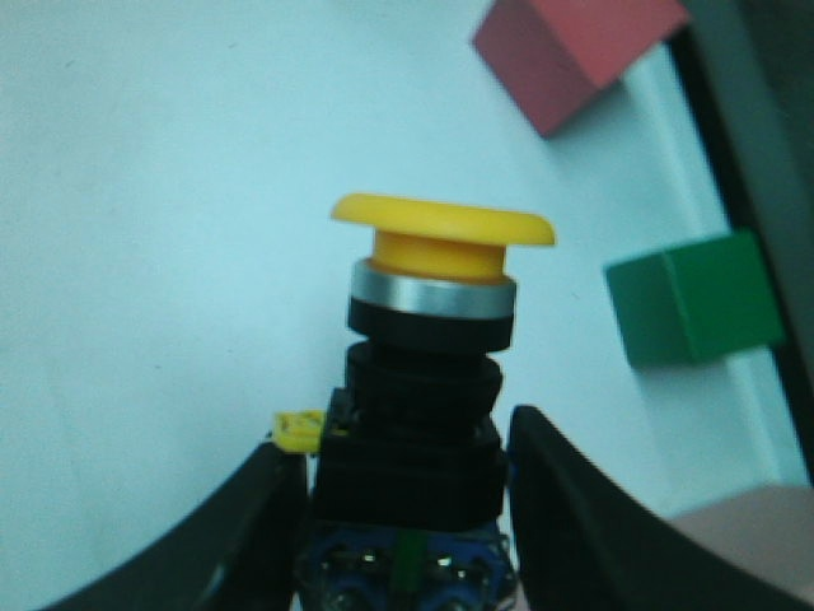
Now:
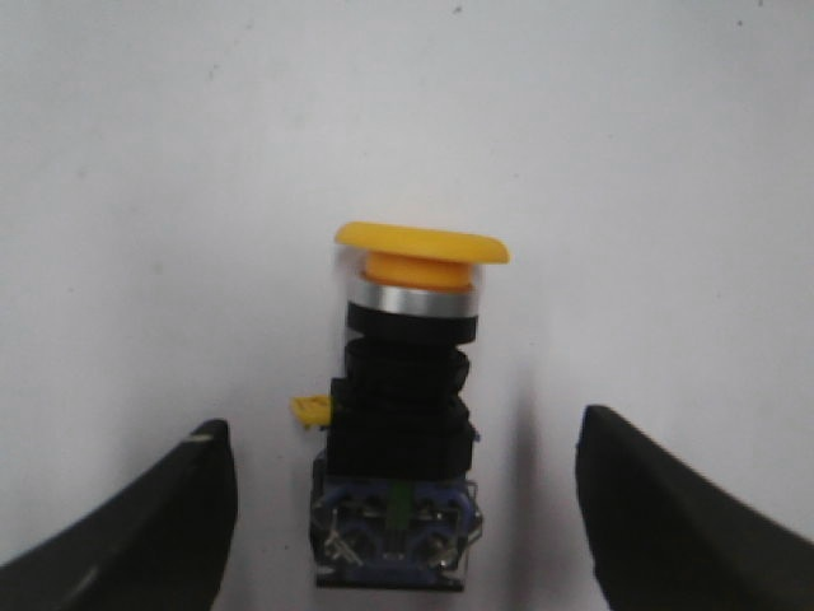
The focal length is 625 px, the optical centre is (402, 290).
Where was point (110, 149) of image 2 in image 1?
[54, 155]
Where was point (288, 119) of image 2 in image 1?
[145, 115]
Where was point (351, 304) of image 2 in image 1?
moved
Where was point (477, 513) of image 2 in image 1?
moved
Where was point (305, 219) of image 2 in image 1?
[171, 164]
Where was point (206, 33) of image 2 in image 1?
[89, 84]
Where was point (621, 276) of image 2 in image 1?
[355, 151]
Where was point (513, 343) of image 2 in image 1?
[307, 201]
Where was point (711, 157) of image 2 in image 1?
[381, 78]
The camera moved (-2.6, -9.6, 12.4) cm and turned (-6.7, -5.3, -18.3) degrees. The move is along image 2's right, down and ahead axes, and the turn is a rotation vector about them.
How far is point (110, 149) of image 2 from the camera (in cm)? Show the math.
Match in image 1: (54, 155)
Lens distortion: small
Corrected for the turn = (54, 155) rotated by (6.7, 5.3, 18.3) degrees = (183, -10)
Shift in y = -10 - 149 = -159 px
Pixels from centre = -10 - 290 = -300 px
Depth = (focal length · move down - pixels from centre · move ahead) / shift = (625 · (-9.6) - (-300) · 12.4) / (-159) = (-6000 - (-3720)) / (-159) = -2280 / (-159) = 14.3 cm
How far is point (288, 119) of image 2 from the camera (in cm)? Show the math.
Match in image 1: (145, 115)
Lens distortion: small
Corrected for the turn = (145, 115) rotated by (6.7, 5.3, 18.3) degrees = (279, -25)
Shift in y = -25 - 119 = -144 px
Pixels from centre = -25 - 290 = -315 px
Depth = (focal length · move down - pixels from centre · move ahead) / shift = (625 · (-9.6) - (-315) · 12.4) / (-144) = (-6000 - (-3906)) / (-144) = -2094 / (-144) = 14.5 cm
